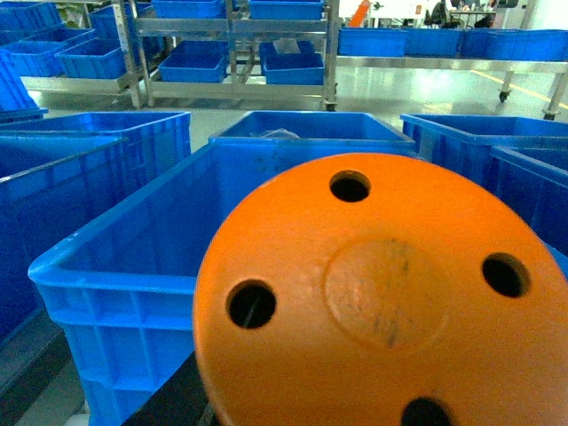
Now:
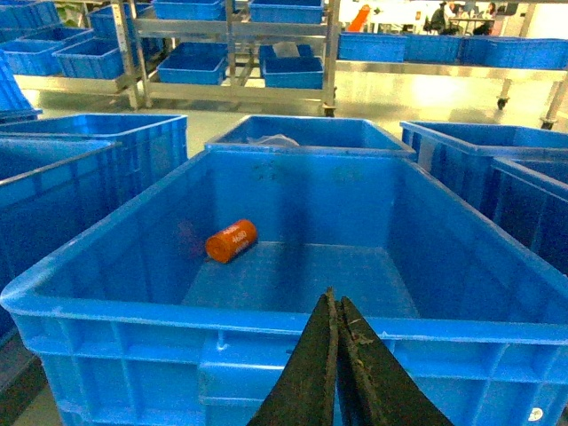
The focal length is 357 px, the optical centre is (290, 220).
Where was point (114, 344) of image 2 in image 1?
[133, 314]
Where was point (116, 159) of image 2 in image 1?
[123, 154]
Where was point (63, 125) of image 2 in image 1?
[69, 123]
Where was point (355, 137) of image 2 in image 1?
[356, 129]
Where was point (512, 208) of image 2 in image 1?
[511, 194]
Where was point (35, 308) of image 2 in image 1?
[61, 280]
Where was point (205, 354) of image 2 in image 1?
hidden
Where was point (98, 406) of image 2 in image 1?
[118, 375]
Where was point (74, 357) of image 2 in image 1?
[97, 326]
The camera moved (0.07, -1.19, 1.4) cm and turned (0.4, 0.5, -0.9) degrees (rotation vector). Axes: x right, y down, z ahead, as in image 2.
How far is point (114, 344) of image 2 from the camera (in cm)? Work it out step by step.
In image 1: (133, 314)
Lens distortion: small
With the camera's turn undone = (133, 314) rotated by (-0.4, -0.5, 0.9) degrees = (127, 315)
Shift in y = 315 − 344 = -29 px
Pixels from centre = 315 − 220 = 95 px
Depth = (focal length × move down − pixels from centre × move ahead) ÷ shift = (357 × (-1.19) − 95 × 1.4) ÷ (-29) = (-424.83 − 133) ÷ (-29) = -557.83 ÷ (-29) = 19.2 cm
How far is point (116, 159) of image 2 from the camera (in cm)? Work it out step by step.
In image 1: (123, 154)
Lens distortion: small
With the camera's turn undone = (123, 154) rotated by (-0.4, -0.5, 0.9) degrees = (120, 154)
Shift in y = 154 − 159 = -5 px, too small to triangulate
Depth by eye ≈ 59.3 cm
